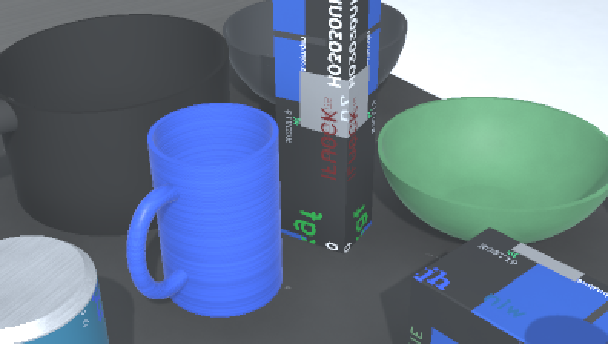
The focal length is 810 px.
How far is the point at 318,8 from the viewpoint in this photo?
1.459 ft

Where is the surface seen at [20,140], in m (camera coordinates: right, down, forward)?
(-0.185, -0.021, 0.514)

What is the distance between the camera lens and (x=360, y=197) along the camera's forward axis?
0.52 meters

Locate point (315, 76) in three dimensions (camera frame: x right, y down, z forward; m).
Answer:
(0.006, -0.055, 0.467)

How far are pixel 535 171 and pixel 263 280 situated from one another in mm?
220

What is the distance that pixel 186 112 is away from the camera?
1.546ft

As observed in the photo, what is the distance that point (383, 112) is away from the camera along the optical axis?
684 millimetres

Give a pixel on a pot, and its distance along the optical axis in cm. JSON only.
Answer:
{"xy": [43, 148], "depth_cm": 50.5}

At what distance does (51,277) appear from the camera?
0.31 meters

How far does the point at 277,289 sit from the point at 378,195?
126 mm

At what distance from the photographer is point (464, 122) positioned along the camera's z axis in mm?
596

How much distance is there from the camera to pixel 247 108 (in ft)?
1.54

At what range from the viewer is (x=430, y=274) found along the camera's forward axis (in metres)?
0.39
